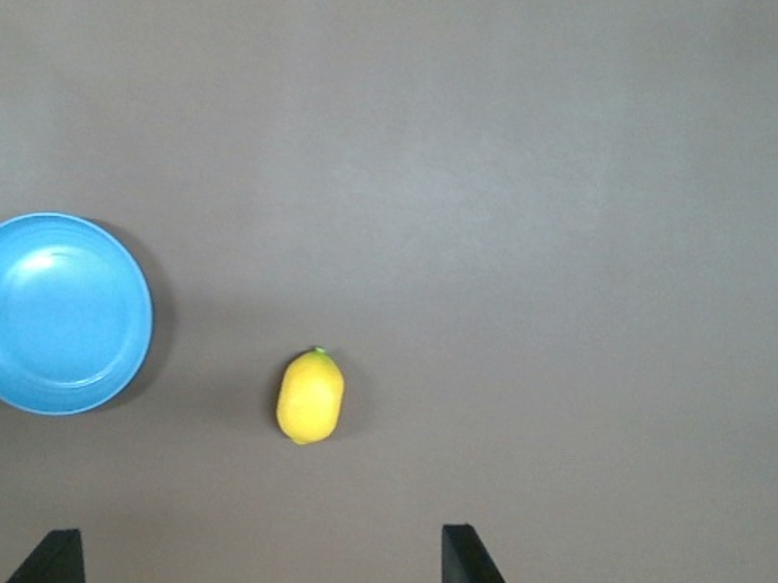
**Is it false that the blue plate at (51, 295) is bigger than the yellow lemon in real life? Return JSON.**
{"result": "no"}

**Suppose a drawer is sized exactly for the yellow lemon. Could the blue plate at (51, 295) go in it? Return JSON.**
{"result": "no"}

**If you read the photo like a line of Hebrew text, does the blue plate at (51, 295) come after or before the middle? Return JSON.**
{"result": "after"}

